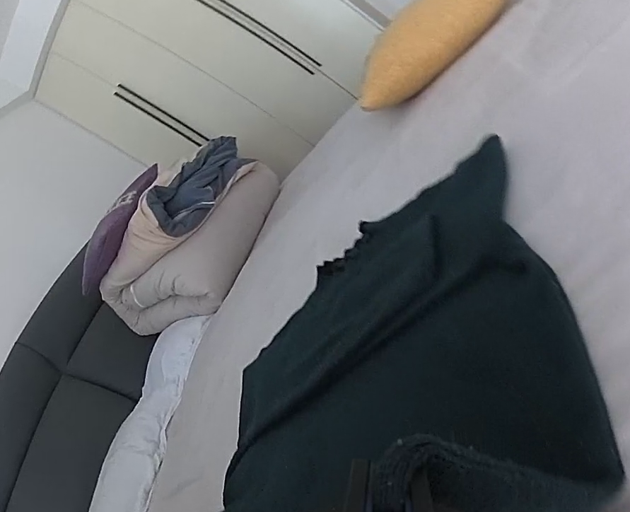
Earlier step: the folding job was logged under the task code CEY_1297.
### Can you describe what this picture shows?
A dark garment is spread out on a bed with a light cover, with rolled-up bedding and cushions further back and pale cupboards behind.

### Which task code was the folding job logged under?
CEY_1297

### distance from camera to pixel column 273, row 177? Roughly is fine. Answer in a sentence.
Pixel column 273, row 177 appears at a camera distance of 1.8 m.

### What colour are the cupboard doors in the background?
Cream or off-white

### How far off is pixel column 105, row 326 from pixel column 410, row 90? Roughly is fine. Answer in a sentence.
The distance from pixel column 410, row 90 to pixel column 105, row 326 is 1.6 m.

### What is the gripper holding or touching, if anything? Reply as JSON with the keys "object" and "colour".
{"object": "garment or piece of fabric", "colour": "dark green"}

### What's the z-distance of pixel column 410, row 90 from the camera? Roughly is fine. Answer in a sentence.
The camera is separated from pixel column 410, row 90 by 0.8 m.

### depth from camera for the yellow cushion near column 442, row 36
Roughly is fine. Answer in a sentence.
The image puts the yellow cushion near column 442, row 36 at a depth of 0.7 m.

